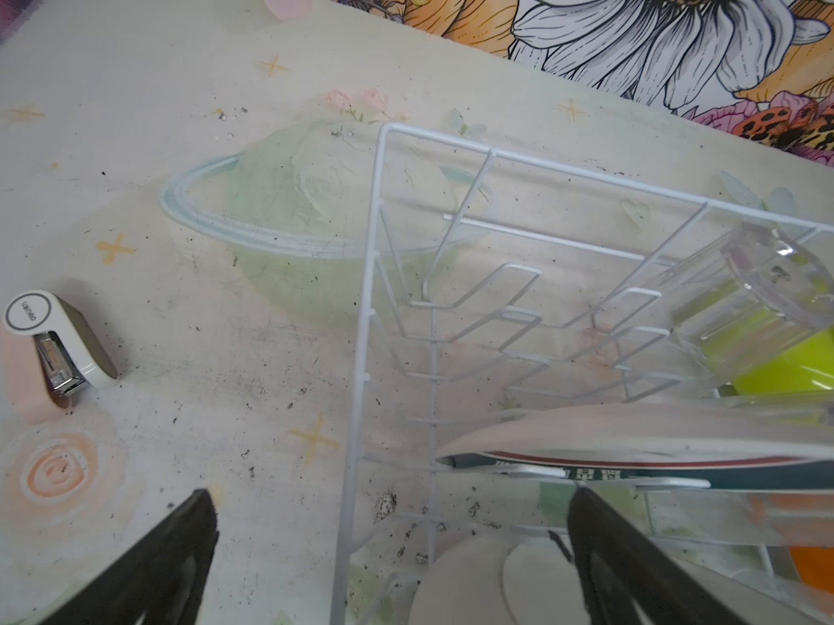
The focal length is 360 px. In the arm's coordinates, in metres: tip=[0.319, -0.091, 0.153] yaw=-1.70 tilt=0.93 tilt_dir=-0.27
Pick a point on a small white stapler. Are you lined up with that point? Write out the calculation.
Small white stapler: pixel (55, 343)
Where the gripper would land, going straight down: (345, 503)
Gap right in the picture ≈ -0.168 m
Gap up in the picture ≈ 0.076 m
Picture right, in the arm's axes = (cos(yaw), sin(yaw)) = (cos(-1.70), sin(-1.70)) = (-0.129, -0.992)
Picture up, in the arm's axes = (-sin(yaw), cos(yaw)) = (0.992, -0.129)
Move = gap right × picture right + gap up × picture up = -0.168 × (-0.129, -0.992) + 0.076 × (0.992, -0.129) = (0.097, 0.157) m
Target = tip + move = (0.319, -0.091) + (0.097, 0.157) = (0.416, 0.066) m
Length of the move = √(0.097² + 0.157²) = 0.185 m
Lined up (within 0.02 m)? 0.185 ≥ 0.02, so no
